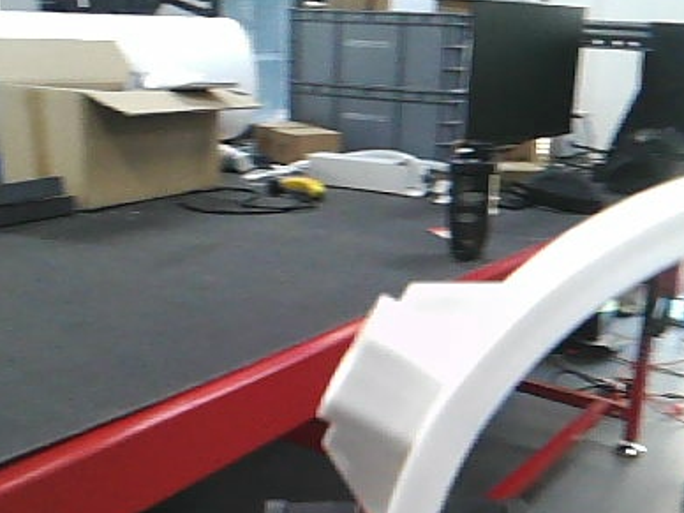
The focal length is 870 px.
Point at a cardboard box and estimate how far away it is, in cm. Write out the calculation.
Position in the image: (284, 141)
Endpoints: (256, 141), (341, 141)
Span in pixels = 341 - 256 = 85 px
Real span ≈ 29.2 cm
Distance from the camera = focal length * real span / span in pixels = 870 * 29.2 / 85 = 298.9 cm
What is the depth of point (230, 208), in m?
2.063
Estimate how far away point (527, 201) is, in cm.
243.5
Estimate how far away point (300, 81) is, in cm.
311.0
